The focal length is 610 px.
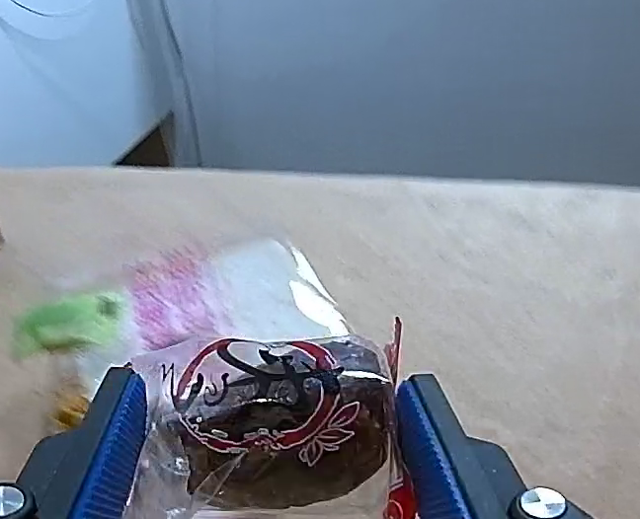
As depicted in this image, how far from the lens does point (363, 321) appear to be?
0.880ft

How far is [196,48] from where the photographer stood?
0.80 m

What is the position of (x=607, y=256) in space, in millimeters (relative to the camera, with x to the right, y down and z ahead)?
(144, 0, 280)

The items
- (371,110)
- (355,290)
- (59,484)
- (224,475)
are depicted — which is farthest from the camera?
(371,110)

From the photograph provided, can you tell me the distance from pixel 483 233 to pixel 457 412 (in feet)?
0.38

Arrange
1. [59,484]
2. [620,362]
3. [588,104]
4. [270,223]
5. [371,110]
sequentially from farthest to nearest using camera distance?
[371,110] → [588,104] → [270,223] → [620,362] → [59,484]

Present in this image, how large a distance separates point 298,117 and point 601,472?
68.9 centimetres

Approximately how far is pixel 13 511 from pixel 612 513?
18.3cm

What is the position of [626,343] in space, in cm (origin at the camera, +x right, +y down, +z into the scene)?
(13.0, 3.6, 23.4)

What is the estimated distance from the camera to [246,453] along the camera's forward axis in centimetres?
10.7

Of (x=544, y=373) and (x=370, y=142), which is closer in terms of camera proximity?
(x=544, y=373)

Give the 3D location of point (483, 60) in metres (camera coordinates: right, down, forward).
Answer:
(0.200, -0.236, 0.689)

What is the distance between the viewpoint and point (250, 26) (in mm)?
754

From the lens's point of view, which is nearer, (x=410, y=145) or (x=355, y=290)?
(x=355, y=290)

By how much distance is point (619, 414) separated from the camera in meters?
0.21

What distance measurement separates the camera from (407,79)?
733 millimetres

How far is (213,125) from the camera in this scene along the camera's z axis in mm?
861

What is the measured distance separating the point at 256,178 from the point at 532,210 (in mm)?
171

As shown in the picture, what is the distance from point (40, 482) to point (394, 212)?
27.4cm

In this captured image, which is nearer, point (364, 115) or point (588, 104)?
point (588, 104)

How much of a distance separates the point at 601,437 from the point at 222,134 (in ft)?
2.46

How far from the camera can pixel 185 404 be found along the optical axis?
11.3 centimetres

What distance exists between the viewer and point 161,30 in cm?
77.8
